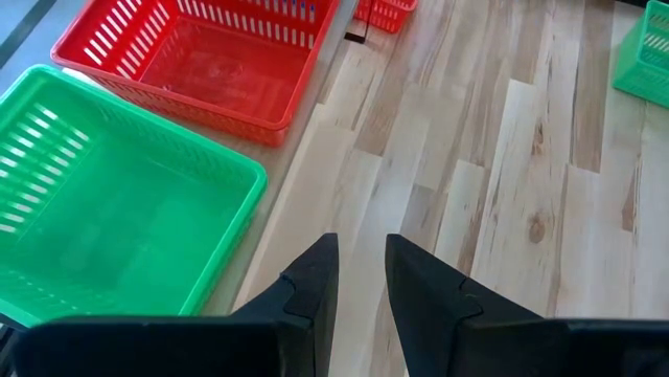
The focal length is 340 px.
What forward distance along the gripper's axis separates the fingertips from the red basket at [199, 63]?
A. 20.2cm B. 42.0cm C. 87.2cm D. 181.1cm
A
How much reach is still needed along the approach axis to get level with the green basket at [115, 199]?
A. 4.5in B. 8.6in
A
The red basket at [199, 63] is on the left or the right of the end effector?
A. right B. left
B
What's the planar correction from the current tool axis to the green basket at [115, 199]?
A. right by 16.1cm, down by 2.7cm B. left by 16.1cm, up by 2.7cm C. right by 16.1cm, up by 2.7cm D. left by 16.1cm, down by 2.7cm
D
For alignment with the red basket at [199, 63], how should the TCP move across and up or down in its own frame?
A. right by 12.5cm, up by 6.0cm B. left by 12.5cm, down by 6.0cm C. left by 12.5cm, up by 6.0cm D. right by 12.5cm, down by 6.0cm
C
